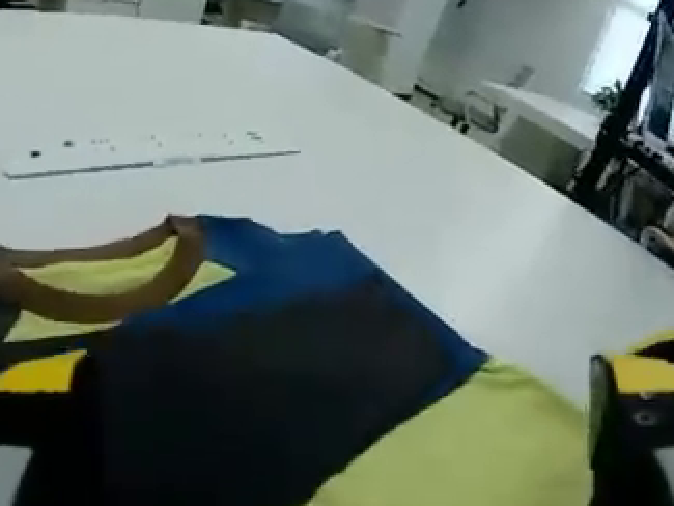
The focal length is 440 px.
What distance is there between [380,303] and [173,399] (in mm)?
148

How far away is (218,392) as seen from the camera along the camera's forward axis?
19.4cm

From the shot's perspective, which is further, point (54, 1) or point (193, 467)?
point (54, 1)

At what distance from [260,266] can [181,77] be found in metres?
0.391

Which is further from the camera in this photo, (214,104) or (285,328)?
(214,104)

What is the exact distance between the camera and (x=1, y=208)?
0.746ft

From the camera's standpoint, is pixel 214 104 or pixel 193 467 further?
pixel 214 104

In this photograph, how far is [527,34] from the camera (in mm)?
4213

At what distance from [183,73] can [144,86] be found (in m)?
0.101

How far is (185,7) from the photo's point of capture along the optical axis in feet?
6.609

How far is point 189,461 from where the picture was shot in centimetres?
16.1

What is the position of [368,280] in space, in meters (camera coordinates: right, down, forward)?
(0.022, 0.020, 0.305)

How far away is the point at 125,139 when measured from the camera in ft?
1.162

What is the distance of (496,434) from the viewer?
22.5 centimetres

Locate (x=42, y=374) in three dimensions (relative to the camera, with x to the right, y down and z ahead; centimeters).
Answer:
(-7.5, 3.5, 9.2)

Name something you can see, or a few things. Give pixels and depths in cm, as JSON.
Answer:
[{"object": "T-shirt", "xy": [216, 419], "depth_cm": 18.3}, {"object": "collar", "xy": [96, 283], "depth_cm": 21.3}]

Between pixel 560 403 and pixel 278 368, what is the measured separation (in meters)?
0.182

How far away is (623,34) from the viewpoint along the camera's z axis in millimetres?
3569
